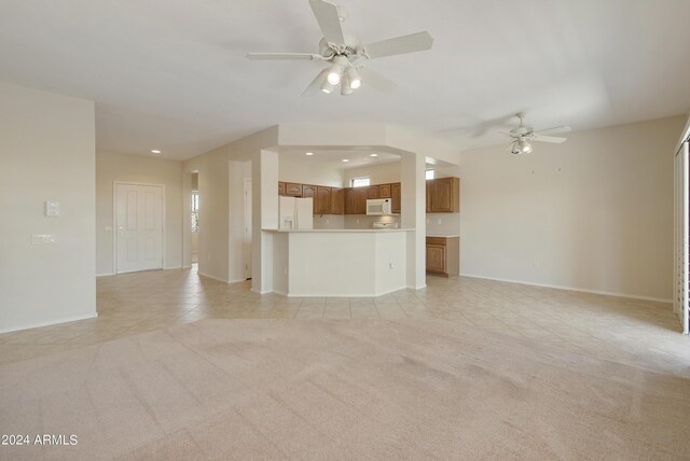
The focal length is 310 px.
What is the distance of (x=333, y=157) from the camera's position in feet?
23.4

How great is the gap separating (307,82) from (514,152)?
128 inches

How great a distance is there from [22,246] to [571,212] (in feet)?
25.3

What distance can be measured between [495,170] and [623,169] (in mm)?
1925

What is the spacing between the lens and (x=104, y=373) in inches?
94.5

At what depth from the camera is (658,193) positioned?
4.55 metres

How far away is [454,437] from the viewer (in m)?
1.70

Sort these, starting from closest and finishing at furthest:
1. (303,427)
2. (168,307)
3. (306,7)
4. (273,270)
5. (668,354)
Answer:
(303,427), (306,7), (668,354), (168,307), (273,270)

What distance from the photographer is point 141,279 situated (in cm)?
626

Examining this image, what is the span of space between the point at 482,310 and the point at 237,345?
3.10m

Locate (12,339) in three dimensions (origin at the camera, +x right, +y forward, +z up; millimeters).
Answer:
(-3368, 3117, -1108)

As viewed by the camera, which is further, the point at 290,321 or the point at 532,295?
the point at 532,295

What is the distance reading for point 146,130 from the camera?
5098 mm

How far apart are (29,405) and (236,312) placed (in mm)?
2151

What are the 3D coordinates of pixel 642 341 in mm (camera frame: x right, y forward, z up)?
(2976, 3084, -1118)

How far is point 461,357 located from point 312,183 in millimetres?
6152

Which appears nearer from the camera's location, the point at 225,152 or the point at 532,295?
the point at 532,295

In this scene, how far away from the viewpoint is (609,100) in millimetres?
3854

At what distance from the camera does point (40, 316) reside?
351cm

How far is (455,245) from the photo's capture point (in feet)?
21.8

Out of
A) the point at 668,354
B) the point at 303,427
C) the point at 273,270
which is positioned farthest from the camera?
the point at 273,270

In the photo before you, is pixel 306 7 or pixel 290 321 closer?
pixel 306 7

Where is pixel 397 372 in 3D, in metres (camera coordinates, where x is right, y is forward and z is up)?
(0.41, 2.44, -1.12)
